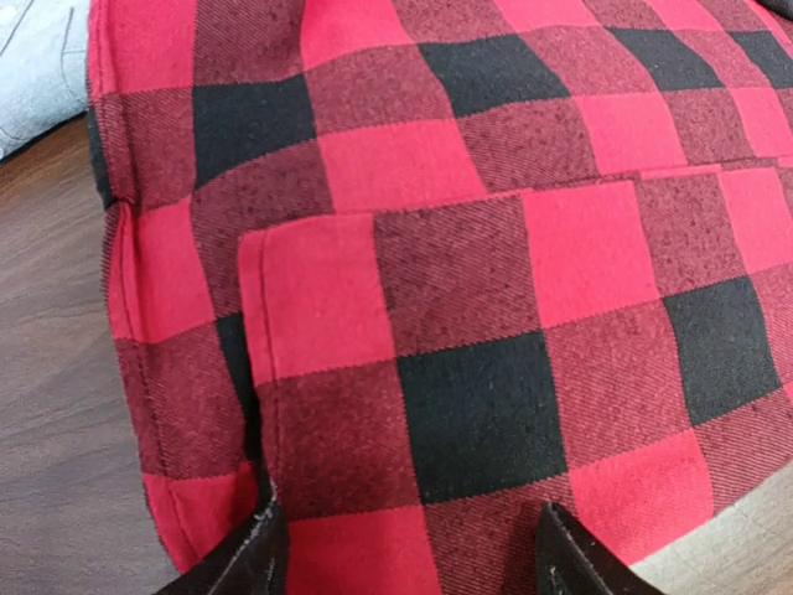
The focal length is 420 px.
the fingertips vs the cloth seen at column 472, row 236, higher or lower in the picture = lower
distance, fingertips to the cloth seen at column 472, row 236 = 74 millimetres
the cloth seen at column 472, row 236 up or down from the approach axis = up
